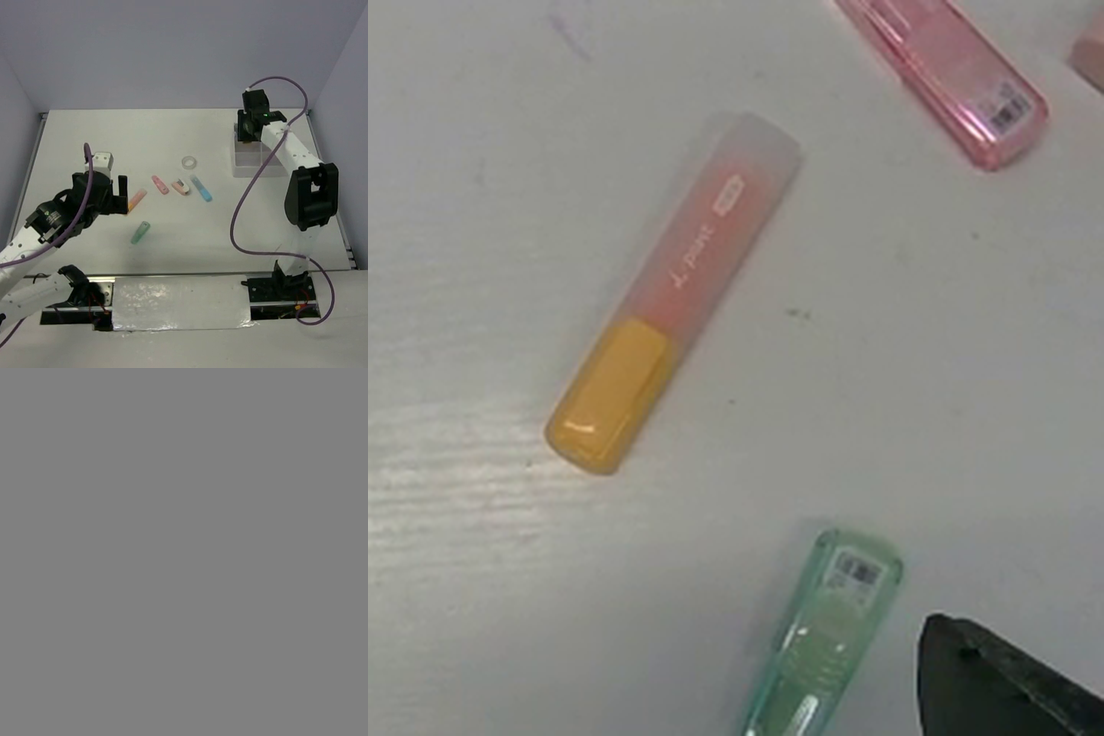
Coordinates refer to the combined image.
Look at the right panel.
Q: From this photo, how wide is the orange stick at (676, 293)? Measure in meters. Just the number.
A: 0.025
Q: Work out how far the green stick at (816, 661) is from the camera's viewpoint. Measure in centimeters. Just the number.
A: 33.9
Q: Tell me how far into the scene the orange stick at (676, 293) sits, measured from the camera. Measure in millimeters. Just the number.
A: 340
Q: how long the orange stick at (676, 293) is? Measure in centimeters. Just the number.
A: 11.9
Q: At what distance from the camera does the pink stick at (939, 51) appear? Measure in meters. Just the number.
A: 0.346
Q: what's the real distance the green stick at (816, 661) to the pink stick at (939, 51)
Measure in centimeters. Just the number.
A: 18.8
